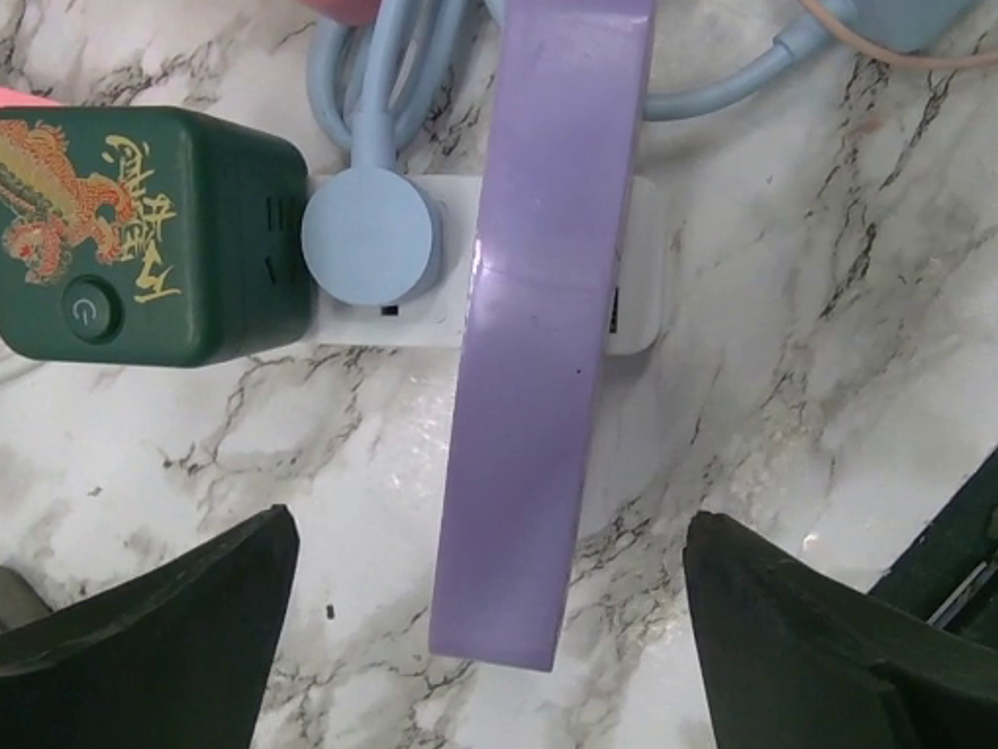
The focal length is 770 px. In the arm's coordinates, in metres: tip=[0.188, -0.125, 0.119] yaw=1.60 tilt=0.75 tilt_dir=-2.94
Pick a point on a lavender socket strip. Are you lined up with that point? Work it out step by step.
Lavender socket strip: at (575, 57)
Where the gripper would land if lowered vertically: (518, 500)
Error right in the picture ≈ 0.013 m
Error up in the picture ≈ 0.094 m
Picture right, in the arm's axes = (cos(yaw), sin(yaw)) = (cos(1.60), sin(1.60)) = (-0.029, 1.000)
Picture up, in the arm's axes = (-sin(yaw), cos(yaw)) = (-1.000, -0.029)
Move = error right · picture right + error up · picture up = 0.013 · (-0.029, 1.000) + 0.094 · (-1.000, -0.029) = (-0.094, 0.010) m
New position = tip + move = (0.188, -0.125) + (-0.094, 0.010) = (0.094, -0.115) m
Distance to move = √((-0.094)² + 0.010²) = 0.095 m
Lined up (within 0.02 m)? 0.095 ≥ 0.02, so no
